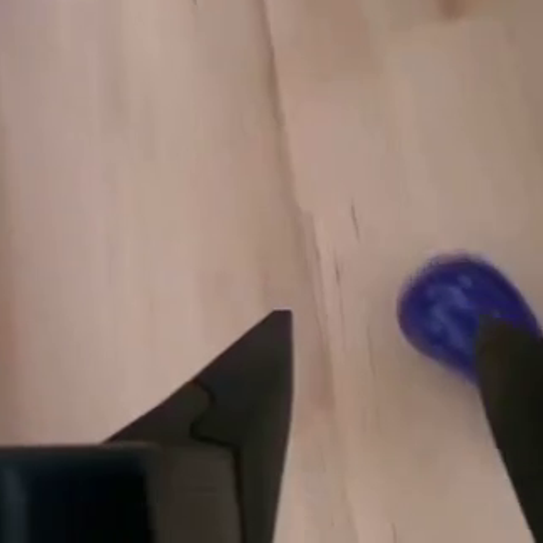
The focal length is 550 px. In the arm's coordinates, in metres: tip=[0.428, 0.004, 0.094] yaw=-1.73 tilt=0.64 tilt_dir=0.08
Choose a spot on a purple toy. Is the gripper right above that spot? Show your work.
Purple toy: pixel (461, 311)
Where the gripper would land: (399, 362)
Error right in the picture ≈ 0.020 m
Error up in the picture ≈ 0.013 m
Picture right, in the arm's axes = (cos(yaw), sin(yaw)) = (cos(-1.73), sin(-1.73)) = (-0.159, -0.987)
Picture up, in the arm's axes = (-sin(yaw), cos(yaw)) = (0.987, -0.159)
Move = error right × picture right + error up × picture up = 0.020 × (-0.159, -0.987) + 0.013 × (0.987, -0.159) = (0.010, -0.022) m
Target = tip + move = (0.428, 0.004) + (0.010, -0.022) = (0.438, -0.018) m
Distance to move = √(0.010² + (-0.022)²) = 0.024 m
Lined up (within 0.02 m)? 0.024 ≥ 0.02, so no
